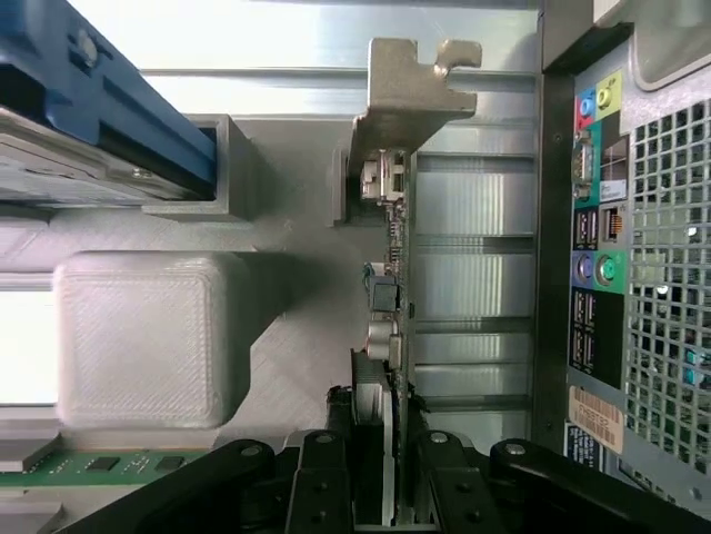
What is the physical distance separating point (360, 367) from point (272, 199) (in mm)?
99

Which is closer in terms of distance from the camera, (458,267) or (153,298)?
(153,298)

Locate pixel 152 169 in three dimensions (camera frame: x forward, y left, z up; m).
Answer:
(0.121, 0.056, 0.029)

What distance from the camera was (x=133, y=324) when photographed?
6.6 cm

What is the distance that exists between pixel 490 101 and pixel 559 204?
6.0 cm

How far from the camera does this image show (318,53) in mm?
209

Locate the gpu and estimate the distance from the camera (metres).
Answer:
(391, 302), 0.136 metres

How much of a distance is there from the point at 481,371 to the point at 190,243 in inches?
6.08

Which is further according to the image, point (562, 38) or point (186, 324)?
point (562, 38)

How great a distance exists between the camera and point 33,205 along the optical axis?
7.38 inches

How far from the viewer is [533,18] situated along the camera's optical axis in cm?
21.1

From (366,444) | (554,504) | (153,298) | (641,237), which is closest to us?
(153,298)

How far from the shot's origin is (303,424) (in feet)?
0.694

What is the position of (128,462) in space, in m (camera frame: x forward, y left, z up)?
(0.197, 0.103, -0.087)

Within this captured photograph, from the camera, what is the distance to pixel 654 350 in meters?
0.148

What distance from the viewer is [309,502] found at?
0.078 meters

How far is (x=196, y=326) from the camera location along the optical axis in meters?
0.066

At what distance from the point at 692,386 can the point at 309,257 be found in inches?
5.97
